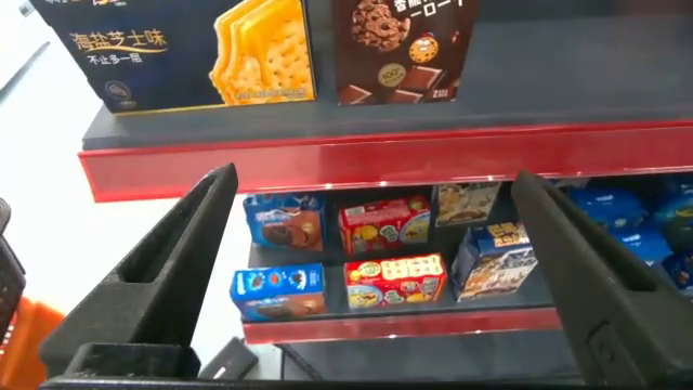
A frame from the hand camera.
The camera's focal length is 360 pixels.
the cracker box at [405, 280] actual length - 15.2 centimeters
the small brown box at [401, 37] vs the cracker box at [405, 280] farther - the cracker box
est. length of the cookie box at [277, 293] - 13.5 centimeters
